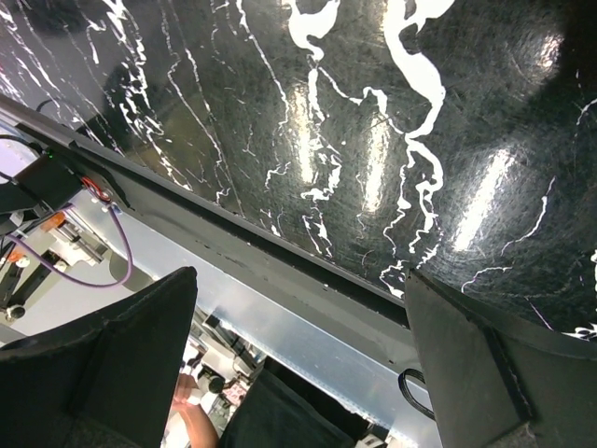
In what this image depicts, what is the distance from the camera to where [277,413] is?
1.02 m

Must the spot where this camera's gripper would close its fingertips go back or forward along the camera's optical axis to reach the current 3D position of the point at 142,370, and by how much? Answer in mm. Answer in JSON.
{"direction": "back", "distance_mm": 50}

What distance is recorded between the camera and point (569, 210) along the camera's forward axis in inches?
5.27

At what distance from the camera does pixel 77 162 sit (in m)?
0.45

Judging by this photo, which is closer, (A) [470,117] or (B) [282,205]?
(A) [470,117]

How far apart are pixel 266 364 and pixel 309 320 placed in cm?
76.7

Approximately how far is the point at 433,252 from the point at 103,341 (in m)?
0.17

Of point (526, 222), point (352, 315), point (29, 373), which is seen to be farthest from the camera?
point (352, 315)

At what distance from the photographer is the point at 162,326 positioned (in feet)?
0.37

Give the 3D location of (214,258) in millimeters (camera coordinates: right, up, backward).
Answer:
(-108, -37, -447)

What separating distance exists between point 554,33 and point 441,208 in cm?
8.6

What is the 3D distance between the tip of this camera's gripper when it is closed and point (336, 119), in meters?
0.07

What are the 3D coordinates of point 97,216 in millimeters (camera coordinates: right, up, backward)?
(-419, 24, -742)

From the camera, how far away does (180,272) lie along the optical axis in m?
0.13

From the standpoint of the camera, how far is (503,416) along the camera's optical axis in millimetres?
76

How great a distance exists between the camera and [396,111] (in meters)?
0.14

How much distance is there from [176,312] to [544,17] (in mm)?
140

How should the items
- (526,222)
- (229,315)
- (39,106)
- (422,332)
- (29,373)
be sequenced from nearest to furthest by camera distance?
(29,373) < (422,332) < (526,222) < (39,106) < (229,315)

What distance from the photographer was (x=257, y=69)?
17.0cm

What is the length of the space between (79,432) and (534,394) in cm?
8.8

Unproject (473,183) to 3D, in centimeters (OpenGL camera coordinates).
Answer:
(7.0, 1.8, -14.9)

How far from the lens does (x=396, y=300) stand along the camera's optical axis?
0.27m

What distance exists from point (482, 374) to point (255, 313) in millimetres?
501

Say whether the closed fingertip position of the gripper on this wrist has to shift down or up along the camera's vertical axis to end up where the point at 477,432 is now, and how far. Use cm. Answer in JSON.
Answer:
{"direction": "down", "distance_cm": 3.0}

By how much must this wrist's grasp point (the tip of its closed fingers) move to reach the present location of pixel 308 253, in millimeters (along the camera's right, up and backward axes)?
(7, -1, -146)

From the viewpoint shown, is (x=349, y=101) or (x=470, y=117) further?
(x=349, y=101)

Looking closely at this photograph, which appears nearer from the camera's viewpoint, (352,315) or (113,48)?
(113,48)
